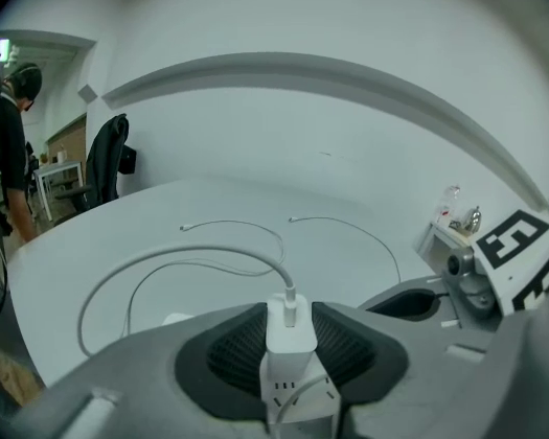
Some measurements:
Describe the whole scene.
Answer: A gray gripper with black pads is at a white charging block with a cable plugged into it, over a white table where more pale cables lie. A person in a dark top stands at the left, near a black chair and a doorway to another area. The walls are white, and a black-and-white marker is at the right.
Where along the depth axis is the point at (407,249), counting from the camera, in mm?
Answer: 384 millimetres
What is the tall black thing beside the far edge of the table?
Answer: An office chair
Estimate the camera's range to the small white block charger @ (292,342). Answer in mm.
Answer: 87 millimetres
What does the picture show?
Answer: A gripper's wide-angle view of a white table with a white charger and pale cables, and a person standing off to the left.
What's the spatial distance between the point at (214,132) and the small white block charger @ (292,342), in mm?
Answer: 1270 millimetres
